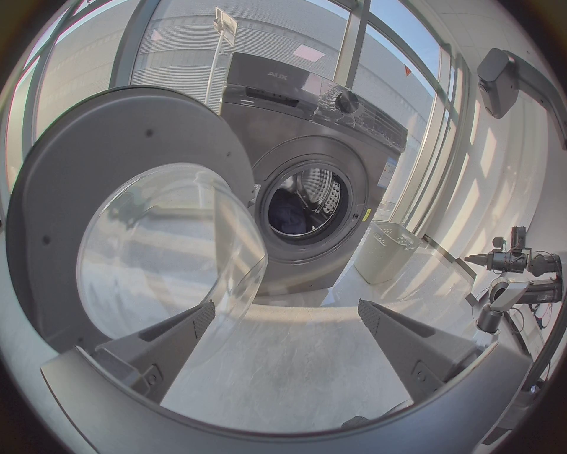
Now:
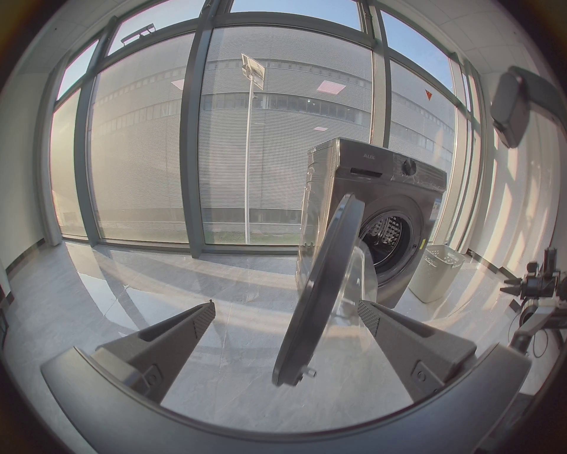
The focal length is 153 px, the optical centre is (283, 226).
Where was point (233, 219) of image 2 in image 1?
hidden
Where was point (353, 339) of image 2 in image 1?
[276, 321]
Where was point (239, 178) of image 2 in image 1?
hidden
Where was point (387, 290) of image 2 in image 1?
[319, 266]
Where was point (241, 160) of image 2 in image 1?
hidden
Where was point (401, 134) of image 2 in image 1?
hidden
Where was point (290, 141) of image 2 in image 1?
hidden
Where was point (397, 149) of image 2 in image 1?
hidden
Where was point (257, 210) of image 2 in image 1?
hidden
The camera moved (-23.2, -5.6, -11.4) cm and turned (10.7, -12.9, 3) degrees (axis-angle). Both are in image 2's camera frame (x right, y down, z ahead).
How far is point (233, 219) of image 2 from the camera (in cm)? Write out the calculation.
Match in image 1: hidden, so can't triangulate
Depth ~ 123.4 cm
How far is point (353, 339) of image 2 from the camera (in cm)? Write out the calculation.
Match in image 1: (276, 321)
Lens distortion: too large to triangulate
Depth ~ 61.5 cm
